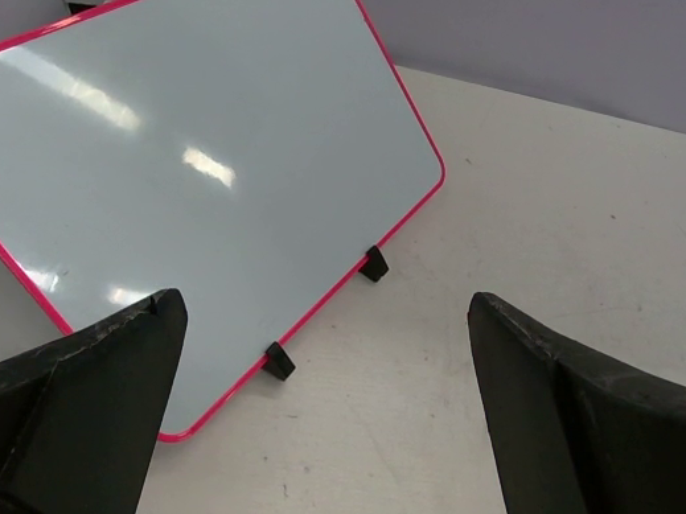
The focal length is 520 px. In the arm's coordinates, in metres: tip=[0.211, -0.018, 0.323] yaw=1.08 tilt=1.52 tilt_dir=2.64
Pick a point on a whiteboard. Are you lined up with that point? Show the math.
Whiteboard: pixel (210, 135)
Spot straight below the gripper: (235, 504)
Gap right in the picture ≈ -0.064 m
Gap up in the picture ≈ 0.254 m
Picture right, in the arm's axes = (cos(yaw), sin(yaw)) = (cos(1.08), sin(1.08)) = (0.471, 0.882)
Picture up, in the arm's axes = (-sin(yaw), cos(yaw)) = (-0.882, 0.471)
Move = gap right × picture right + gap up × picture up = -0.064 × (0.471, 0.882) + 0.254 × (-0.882, 0.471) = (-0.254, 0.063) m
Target = tip + move = (0.211, -0.018) + (-0.254, 0.063) = (-0.043, 0.045) m
Length of the move = √((-0.254)² + 0.063²) = 0.262 m
Lined up (within 0.02 m)? 0.262 ≥ 0.02, so no
